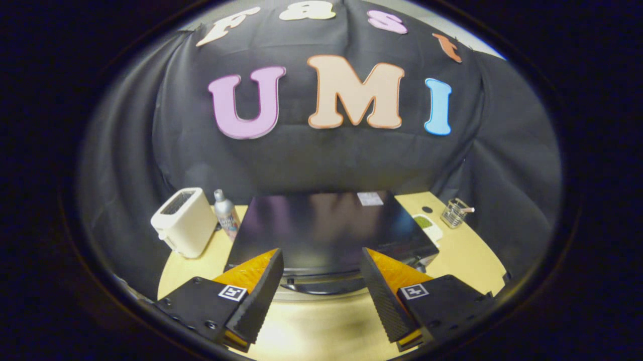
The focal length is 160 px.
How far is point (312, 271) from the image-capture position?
176mm

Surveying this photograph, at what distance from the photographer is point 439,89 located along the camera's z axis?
44.3 centimetres

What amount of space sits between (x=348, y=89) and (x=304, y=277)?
1.868ft

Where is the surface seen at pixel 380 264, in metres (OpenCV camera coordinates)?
(0.043, 0.069, 0.109)

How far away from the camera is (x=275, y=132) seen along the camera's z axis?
1.680ft

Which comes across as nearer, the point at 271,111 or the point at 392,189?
the point at 271,111

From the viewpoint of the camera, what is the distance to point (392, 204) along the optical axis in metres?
0.314

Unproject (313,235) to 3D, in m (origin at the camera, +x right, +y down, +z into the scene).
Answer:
(-0.017, 0.082, 0.235)

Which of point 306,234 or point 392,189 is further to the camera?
point 392,189

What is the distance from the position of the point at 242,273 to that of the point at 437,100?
81.5 cm

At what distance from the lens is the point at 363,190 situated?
0.673 metres

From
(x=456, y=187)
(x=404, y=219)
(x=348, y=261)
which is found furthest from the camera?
(x=456, y=187)

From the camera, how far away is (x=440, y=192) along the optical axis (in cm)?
77.3

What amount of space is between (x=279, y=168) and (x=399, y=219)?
1.506 feet

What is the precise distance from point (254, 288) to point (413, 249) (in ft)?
0.717

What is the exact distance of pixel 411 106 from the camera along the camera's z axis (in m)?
0.493

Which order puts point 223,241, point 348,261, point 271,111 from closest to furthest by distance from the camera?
1. point 348,261
2. point 223,241
3. point 271,111

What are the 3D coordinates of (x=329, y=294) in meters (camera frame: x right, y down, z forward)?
(0.007, 0.198, 0.210)

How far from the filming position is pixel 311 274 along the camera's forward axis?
171 mm

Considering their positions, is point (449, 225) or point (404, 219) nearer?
point (404, 219)

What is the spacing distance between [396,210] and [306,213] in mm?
172

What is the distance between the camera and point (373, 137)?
55.4 cm

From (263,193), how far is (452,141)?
90.9 centimetres
